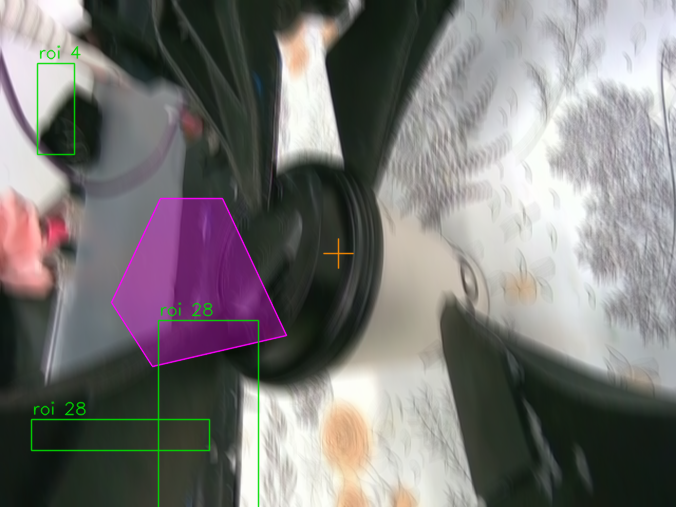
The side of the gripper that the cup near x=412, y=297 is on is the right.
